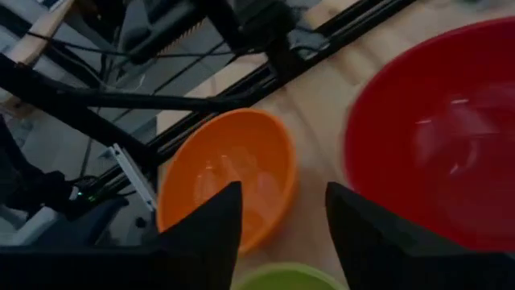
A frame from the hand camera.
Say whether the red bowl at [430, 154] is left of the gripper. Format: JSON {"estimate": false}
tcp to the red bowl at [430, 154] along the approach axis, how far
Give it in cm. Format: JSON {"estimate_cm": 19.1}
